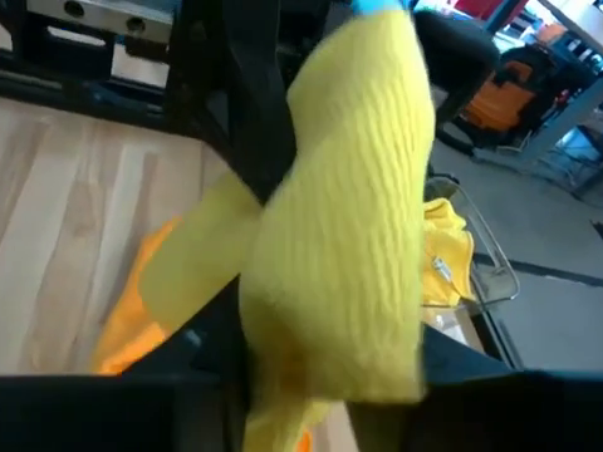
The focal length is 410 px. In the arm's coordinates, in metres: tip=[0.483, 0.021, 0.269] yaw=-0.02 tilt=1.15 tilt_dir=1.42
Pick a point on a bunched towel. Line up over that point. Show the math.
Bunched towel: pixel (349, 226)
Spot straight below the gripper: (299, 292)
Offset right in the image ≈ -0.007 m (measured in the arm's xy plane; from this camera angle, the point appears right of the landing spot)
Offset up in the image ≈ -0.013 m (measured in the arm's xy plane; from this camera angle, the point appears above the landing spot)
Image right, in the arm's axes = (cos(yaw), sin(yaw)) = (cos(-0.02), sin(-0.02)) = (1.000, -0.020)
Image up, in the arm's axes = (-sin(yaw), cos(yaw)) = (0.020, 1.000)
Move = offset right × image right + offset up × image up = -0.007 × (1.000, -0.020) + (-0.013) × (0.020, 1.000) = (-0.007, -0.013) m
Goal = tip + move = (0.483, 0.021) + (-0.007, -0.013) = (0.476, 0.008) m
Distance to move = √((-0.007)² + (-0.013)²) = 0.015 m
Lined up before moving (within 0.02 m)? 0.015 < 0.02, so yes
